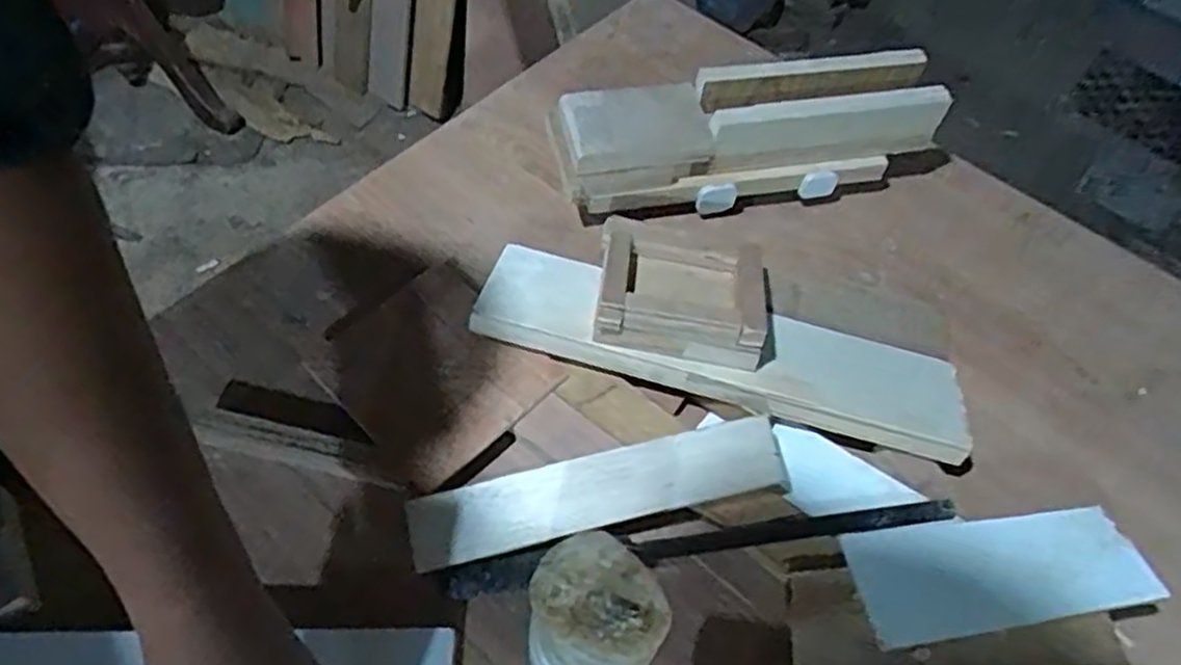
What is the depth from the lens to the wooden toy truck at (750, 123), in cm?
63.2
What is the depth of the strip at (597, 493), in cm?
47.7
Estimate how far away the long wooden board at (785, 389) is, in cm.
54.2
